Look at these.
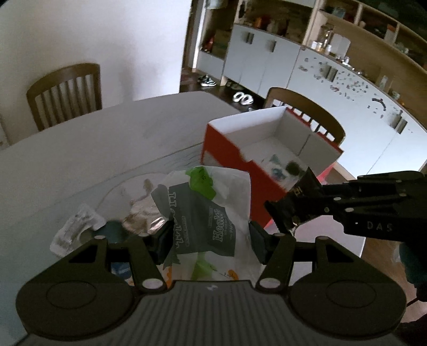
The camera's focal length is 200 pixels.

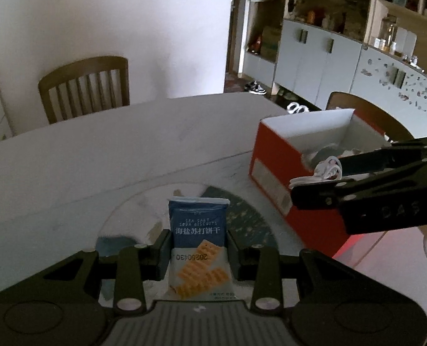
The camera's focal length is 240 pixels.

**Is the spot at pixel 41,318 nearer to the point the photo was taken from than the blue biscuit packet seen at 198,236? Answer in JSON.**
{"estimate": true}

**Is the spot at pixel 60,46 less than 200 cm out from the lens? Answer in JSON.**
{"estimate": true}

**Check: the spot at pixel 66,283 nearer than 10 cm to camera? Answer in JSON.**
{"estimate": true}

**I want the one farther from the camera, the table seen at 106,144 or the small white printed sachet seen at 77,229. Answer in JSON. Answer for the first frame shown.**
{"estimate": "table"}

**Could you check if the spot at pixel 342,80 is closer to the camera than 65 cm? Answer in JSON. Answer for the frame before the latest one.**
{"estimate": false}

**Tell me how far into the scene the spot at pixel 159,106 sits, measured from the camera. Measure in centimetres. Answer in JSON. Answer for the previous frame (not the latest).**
{"estimate_cm": 59.9}

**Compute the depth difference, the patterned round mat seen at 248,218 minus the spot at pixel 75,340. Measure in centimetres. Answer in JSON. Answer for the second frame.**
{"estimate_cm": 30.5}

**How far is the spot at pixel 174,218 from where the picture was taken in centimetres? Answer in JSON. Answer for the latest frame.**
{"estimate_cm": 16.3}

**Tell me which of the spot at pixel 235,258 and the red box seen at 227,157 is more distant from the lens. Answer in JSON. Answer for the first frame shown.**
{"estimate": "red box seen at 227,157"}

